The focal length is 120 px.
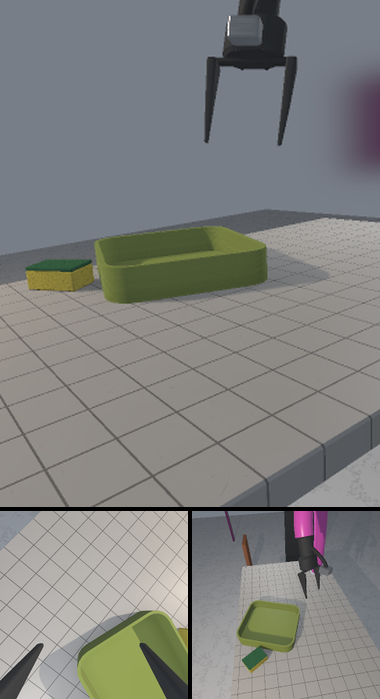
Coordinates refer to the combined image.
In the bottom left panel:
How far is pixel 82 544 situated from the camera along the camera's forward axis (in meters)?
0.33

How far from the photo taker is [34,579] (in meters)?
0.31

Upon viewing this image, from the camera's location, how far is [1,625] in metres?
0.29

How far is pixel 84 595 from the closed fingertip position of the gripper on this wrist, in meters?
0.22

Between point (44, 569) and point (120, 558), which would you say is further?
point (120, 558)

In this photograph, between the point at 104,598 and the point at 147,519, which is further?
the point at 147,519

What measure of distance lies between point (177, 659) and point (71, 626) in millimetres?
321

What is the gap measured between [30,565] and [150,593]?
1.111ft

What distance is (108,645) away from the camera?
32.3cm

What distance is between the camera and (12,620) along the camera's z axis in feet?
0.97

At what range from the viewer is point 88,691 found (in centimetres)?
26.1

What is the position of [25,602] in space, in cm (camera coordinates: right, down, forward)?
(-17.3, -0.7, 30.3)

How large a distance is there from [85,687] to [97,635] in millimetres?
118

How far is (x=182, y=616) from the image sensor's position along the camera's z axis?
14.20 inches

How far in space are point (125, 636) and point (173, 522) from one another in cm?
38.1

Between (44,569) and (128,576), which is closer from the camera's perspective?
(44,569)

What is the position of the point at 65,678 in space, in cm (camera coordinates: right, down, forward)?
(-7.2, 18.7, 30.7)

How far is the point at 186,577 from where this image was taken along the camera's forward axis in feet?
1.21

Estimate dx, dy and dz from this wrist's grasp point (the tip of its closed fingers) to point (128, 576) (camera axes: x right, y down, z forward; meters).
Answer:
(0.101, -0.118, 0.231)

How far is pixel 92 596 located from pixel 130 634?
149mm

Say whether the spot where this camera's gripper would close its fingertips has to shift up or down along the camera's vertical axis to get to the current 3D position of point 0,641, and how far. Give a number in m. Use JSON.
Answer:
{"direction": "down", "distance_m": 0.050}

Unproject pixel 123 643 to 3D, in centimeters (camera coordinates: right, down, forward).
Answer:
(8.2, 10.5, 32.9)

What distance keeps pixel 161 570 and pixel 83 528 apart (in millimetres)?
257

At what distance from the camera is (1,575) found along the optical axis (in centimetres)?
29.8

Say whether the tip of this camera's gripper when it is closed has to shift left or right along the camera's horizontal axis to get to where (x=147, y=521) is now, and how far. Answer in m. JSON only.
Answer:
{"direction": "right", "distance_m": 0.162}
